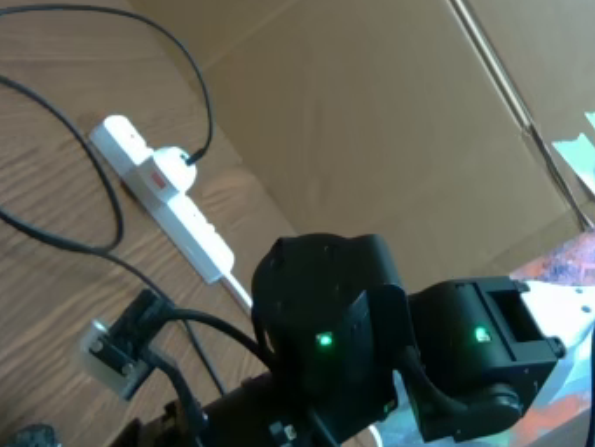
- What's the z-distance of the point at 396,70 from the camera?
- About 93.7 cm
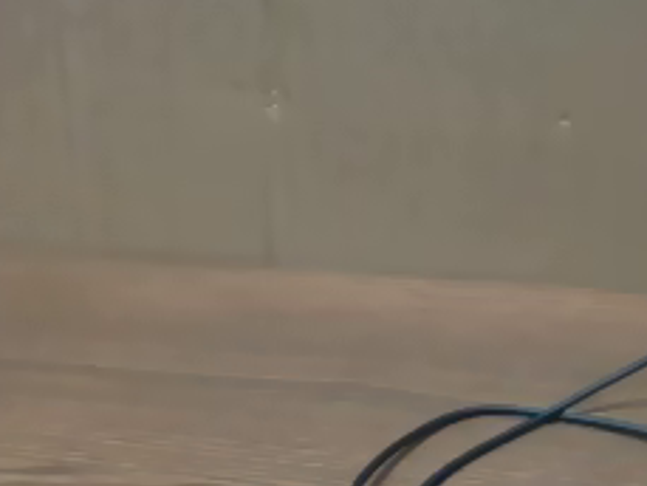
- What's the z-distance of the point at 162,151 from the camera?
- About 64.3 cm
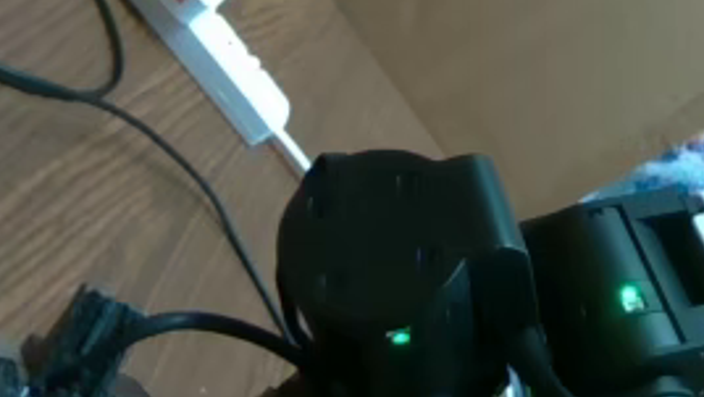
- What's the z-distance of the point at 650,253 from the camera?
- About 29.3 cm
